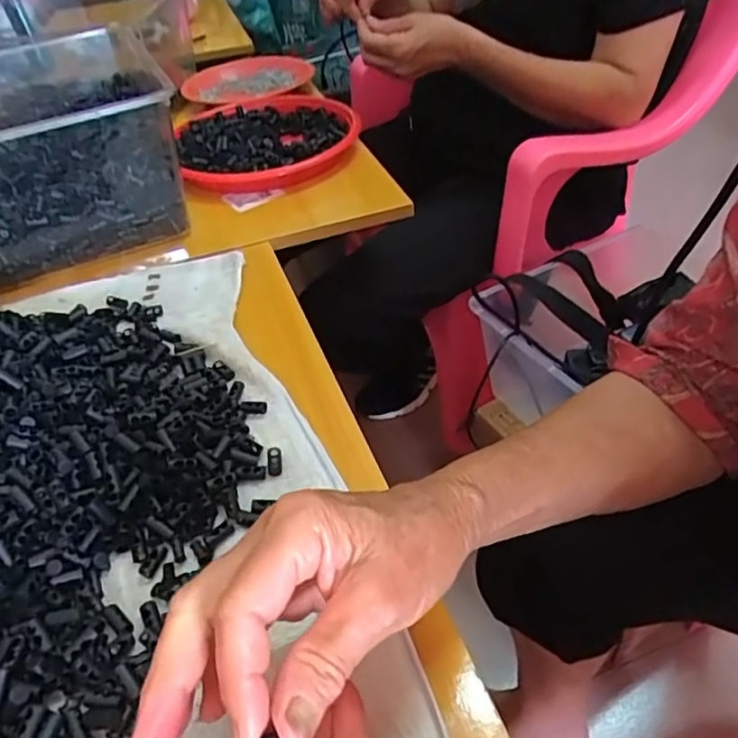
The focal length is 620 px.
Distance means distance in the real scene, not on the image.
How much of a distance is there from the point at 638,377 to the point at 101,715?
34.1cm

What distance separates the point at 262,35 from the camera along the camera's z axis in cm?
159.7

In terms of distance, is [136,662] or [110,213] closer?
[136,662]

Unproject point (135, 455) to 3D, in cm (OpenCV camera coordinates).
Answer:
(-14.4, 5.3, 38.5)

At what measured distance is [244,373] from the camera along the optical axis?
1.532 feet

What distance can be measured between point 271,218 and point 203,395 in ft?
1.088

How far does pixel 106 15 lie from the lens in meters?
1.255

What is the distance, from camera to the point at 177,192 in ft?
2.011

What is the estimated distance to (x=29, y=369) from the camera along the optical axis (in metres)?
0.428

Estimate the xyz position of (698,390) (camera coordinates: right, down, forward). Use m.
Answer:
(0.197, 0.013, 0.372)

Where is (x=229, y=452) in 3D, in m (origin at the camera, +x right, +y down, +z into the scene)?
(-0.090, 0.054, 0.404)

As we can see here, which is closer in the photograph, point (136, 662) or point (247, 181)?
point (136, 662)

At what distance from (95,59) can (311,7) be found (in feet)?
2.612

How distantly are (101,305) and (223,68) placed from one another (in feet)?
1.989

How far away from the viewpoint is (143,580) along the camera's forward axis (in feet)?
1.172

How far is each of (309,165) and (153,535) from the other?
463 millimetres

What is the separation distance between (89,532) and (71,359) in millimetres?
152

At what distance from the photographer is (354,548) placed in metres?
0.246

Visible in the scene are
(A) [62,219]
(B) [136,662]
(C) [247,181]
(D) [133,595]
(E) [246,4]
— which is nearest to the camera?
(B) [136,662]

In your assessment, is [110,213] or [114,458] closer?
[114,458]

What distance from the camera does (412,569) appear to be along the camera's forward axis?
0.248m

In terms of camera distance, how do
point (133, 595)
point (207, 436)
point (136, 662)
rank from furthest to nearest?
1. point (207, 436)
2. point (133, 595)
3. point (136, 662)

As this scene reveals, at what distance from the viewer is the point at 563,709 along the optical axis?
0.680 metres
